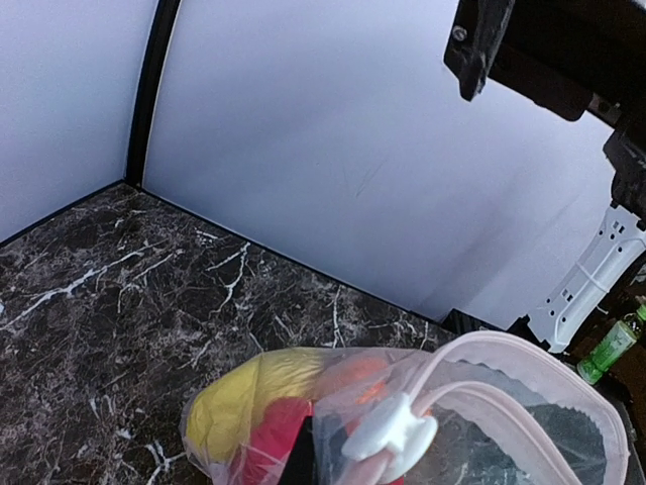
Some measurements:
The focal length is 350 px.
What depth does the camera see the surface at [215, 101] at, in centimetres?
The estimated depth of the surface at [215, 101] from the camera is 57.8 cm.
Not the pixel distance, the real one: how far is the surface at [204, 14] from the surface at [215, 101], in centimetres?
The 3D distance between the surface at [204, 14] and the surface at [215, 101] comes to 16.9 cm.
Give me the range from the camera to the surface at [569, 331]. I need it in centimetres.
As far as I can tell, the surface at [569, 331] is 33.5 cm from the camera.
What's the camera's distance to the surface at [204, 14], in centimetres?
The depth of the surface at [204, 14] is 50.8 cm.
Let me check the distance from the surface at [569, 331] to the surface at [307, 268]. I need it in centimetres.
A string stretched from the surface at [569, 331] to the surface at [307, 268] would measure 42.9 cm.
How far back from the lens is the surface at [423, 126], in centimetres?
Measured from the camera, the surface at [423, 126] is 52.0 cm away.
